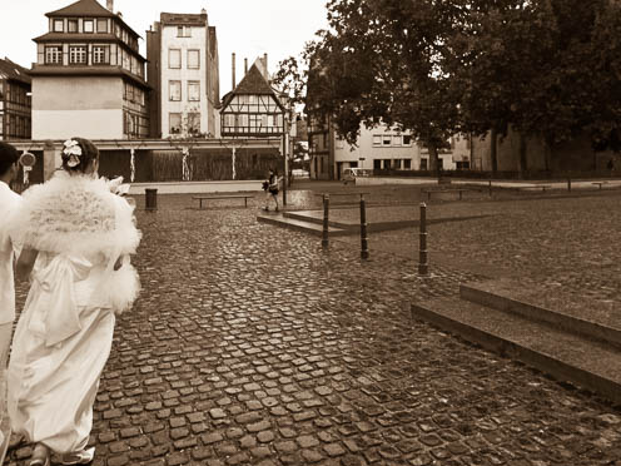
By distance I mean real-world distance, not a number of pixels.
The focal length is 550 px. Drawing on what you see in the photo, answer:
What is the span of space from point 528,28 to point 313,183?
2934 centimetres

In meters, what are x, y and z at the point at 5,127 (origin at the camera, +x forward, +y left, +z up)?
(48.76, 28.49, 9.88)

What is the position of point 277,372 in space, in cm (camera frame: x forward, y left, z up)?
(534, 33, -133)

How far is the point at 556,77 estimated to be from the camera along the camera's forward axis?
29.1m

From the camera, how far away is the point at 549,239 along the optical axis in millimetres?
13636

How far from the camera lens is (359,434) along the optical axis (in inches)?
164

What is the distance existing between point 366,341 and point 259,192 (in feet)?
108

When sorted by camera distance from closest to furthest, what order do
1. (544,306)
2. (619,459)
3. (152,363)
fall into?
(619,459)
(152,363)
(544,306)

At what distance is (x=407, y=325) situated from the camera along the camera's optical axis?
6978 mm

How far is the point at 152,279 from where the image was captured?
9454 millimetres

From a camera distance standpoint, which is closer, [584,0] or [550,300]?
[550,300]

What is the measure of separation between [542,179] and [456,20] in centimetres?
1062

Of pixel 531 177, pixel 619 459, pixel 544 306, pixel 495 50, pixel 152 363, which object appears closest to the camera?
pixel 619 459

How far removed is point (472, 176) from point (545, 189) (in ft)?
18.9

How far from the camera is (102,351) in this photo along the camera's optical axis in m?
3.40

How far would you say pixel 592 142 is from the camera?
114 feet

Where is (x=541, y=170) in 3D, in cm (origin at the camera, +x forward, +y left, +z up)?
(3452, -1381, 381)

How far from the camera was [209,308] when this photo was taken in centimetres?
758

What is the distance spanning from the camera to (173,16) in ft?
186

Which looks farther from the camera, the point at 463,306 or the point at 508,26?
the point at 508,26

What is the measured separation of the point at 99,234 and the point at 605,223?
1662 cm

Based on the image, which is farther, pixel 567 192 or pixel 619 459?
pixel 567 192

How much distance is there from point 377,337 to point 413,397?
5.27 feet
